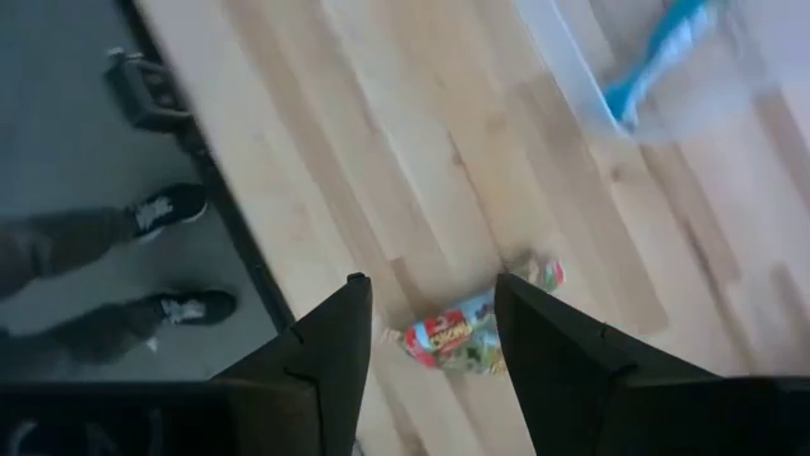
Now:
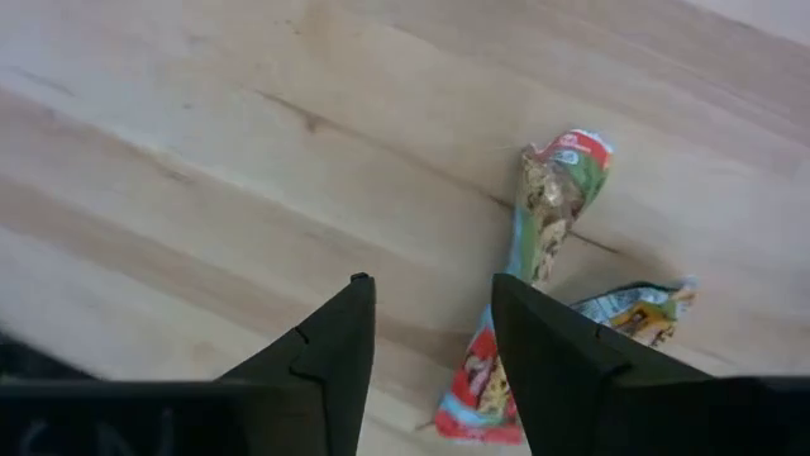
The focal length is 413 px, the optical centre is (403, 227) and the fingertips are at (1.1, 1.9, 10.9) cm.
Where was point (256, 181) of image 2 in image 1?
[406, 159]
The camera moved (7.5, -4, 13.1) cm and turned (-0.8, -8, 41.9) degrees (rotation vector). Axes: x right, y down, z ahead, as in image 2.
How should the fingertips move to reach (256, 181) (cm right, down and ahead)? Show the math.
In image 1: (406, 159)
Lens distortion: small
With the camera's turn undone = (406, 159) rotated by (0.8, 8, -41.9) degrees = (410, 149)
Parallax in x = 410 - 256 = 154 px
Pixels from centre = 410 - 403 = 7 px
Depth = (focal length · move right - pixels from centre · move ahead) / parallax = (413 · 7.5 - 7 · 13.1) / 154 = (3097.5 - 91.7) / 154 = 3005.8 / 154 = 19.5 cm
Right of the camera = (x - centre x) · depth / focal length = (256 - 403) · 19.5 / 413 = -6.9 cm
Down from the camera = (y - centre y) · depth / focal length = (181 - 227) · 19.5 / 413 = -2.2 cm
Offset = (right, down, depth) - fingertips = (-6.9, -2.2, 19.5) - (1.1, 1.9, 10.9) = (-8.0, -4.1, 8.6) cm
Between the fingers? no
